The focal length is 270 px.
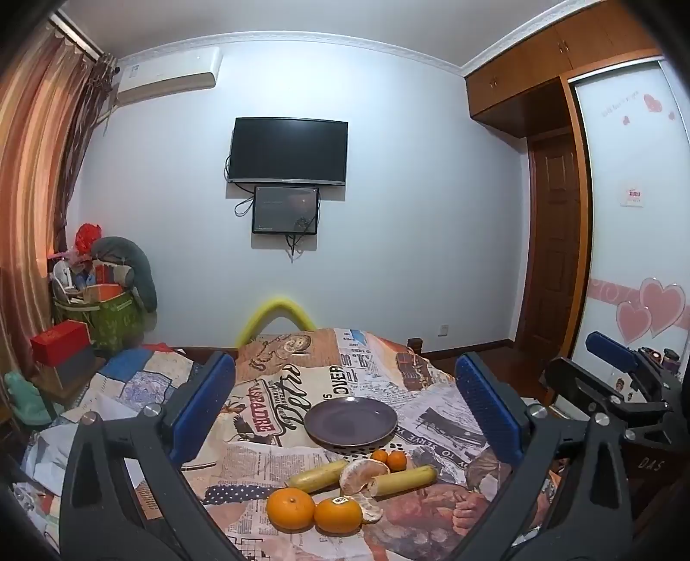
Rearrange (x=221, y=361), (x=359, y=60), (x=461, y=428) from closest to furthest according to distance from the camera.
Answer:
(x=221, y=361), (x=461, y=428), (x=359, y=60)

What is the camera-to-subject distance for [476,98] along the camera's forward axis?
161.0cm

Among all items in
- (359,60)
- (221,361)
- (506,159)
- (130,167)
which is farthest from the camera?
(506,159)

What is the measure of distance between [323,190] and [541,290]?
1974 millimetres

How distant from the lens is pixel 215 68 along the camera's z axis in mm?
1207

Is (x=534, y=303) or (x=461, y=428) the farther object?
(x=534, y=303)

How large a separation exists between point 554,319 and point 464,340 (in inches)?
33.13

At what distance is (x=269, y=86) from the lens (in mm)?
1403

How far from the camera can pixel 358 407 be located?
22.30 inches

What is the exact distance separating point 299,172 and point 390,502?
5.207 feet

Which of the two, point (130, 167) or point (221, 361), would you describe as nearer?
point (221, 361)

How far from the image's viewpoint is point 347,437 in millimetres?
445

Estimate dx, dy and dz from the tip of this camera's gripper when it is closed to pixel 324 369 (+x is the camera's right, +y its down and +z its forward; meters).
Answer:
(-0.063, 0.229, 0.608)

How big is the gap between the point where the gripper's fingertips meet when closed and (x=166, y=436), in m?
0.093

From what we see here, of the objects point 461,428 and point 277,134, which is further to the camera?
point 277,134

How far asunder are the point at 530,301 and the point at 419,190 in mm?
1428

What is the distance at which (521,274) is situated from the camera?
2102 mm

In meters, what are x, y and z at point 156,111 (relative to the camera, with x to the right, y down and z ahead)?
(-1.345, -1.191, 1.235)

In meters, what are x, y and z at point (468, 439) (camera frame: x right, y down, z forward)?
(0.258, 0.339, 0.442)

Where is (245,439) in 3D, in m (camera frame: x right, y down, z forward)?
(-0.186, 0.296, 0.400)

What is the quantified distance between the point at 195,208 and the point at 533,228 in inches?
105.62

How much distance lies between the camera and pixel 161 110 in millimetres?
1245

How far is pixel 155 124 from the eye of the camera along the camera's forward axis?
4.128 ft

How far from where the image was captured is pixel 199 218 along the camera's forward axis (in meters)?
1.466

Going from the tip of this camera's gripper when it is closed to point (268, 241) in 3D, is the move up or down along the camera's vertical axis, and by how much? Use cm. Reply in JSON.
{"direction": "up", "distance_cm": 26.4}

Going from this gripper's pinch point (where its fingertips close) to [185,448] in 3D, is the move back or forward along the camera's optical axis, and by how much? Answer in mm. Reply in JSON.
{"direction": "back", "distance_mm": 69}

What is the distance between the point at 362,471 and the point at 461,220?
76.11 inches
